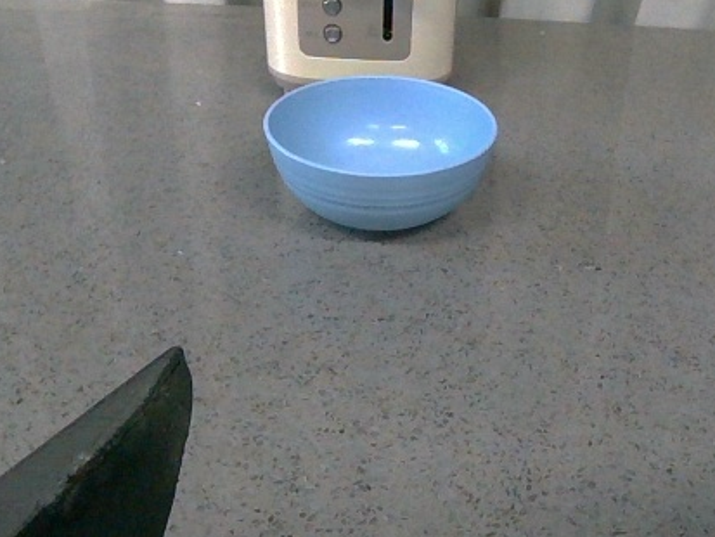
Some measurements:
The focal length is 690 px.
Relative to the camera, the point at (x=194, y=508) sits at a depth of 251 mm.
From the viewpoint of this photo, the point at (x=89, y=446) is 80 mm away.
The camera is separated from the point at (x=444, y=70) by 530 mm.
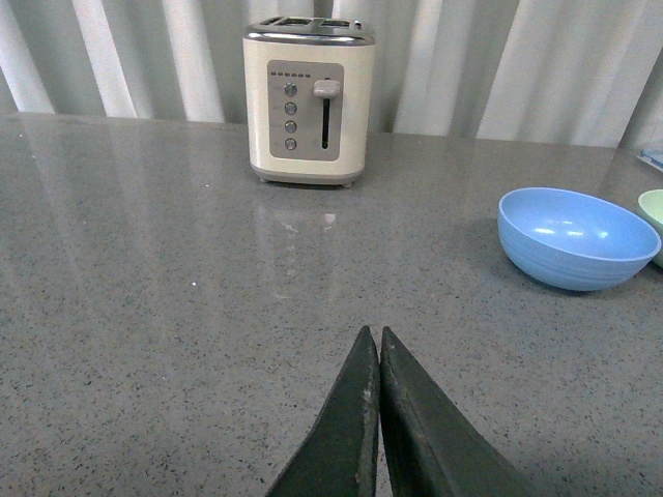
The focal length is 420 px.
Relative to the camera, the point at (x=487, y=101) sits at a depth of 731 mm.
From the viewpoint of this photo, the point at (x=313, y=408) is 252 mm away.
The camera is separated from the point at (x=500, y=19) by 664 mm.
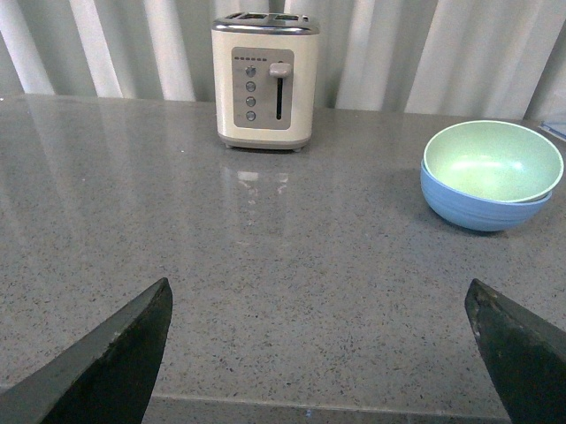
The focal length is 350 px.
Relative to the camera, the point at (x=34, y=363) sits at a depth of 234 mm.
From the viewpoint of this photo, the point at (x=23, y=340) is 249 mm away.
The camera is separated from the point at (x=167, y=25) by 707 mm.
